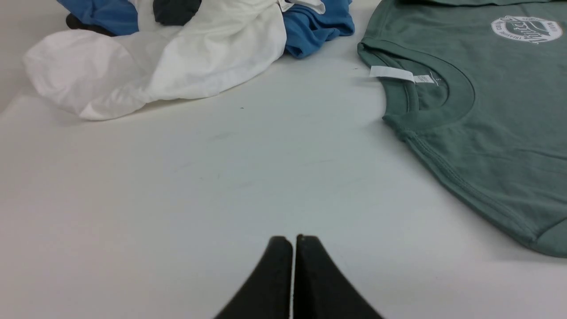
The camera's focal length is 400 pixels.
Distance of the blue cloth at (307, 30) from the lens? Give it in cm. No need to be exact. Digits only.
49
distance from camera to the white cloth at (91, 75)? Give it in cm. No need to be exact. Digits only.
47
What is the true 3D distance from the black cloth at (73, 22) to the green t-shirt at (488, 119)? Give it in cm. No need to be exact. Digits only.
56
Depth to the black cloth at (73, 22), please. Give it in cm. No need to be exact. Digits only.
58
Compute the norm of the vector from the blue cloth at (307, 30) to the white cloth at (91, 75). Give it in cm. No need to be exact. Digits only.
26
